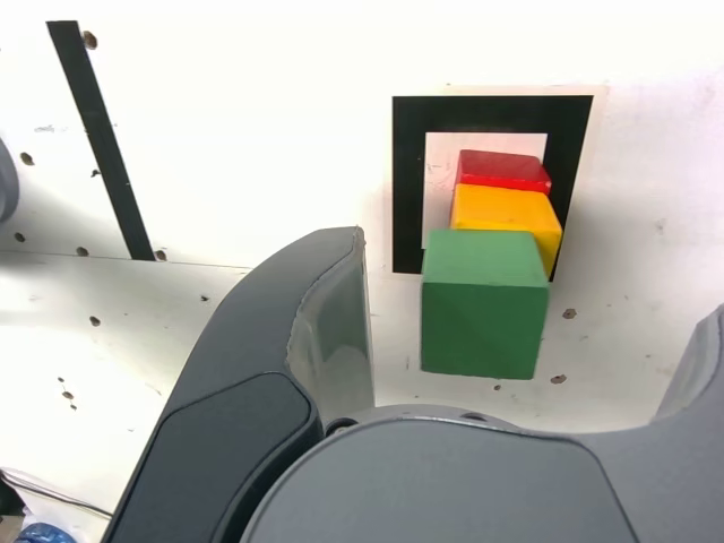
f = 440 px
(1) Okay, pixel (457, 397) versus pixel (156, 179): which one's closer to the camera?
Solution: pixel (156, 179)
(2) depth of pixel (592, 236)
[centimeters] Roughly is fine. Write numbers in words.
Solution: twenty-five centimetres
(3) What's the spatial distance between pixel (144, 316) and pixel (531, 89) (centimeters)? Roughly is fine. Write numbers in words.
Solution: thirty-one centimetres
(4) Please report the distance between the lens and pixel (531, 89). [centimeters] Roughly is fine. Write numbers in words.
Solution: twenty-two centimetres
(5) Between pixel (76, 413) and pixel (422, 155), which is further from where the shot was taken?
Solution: pixel (76, 413)
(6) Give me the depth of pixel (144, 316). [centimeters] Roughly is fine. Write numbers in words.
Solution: thirty-five centimetres
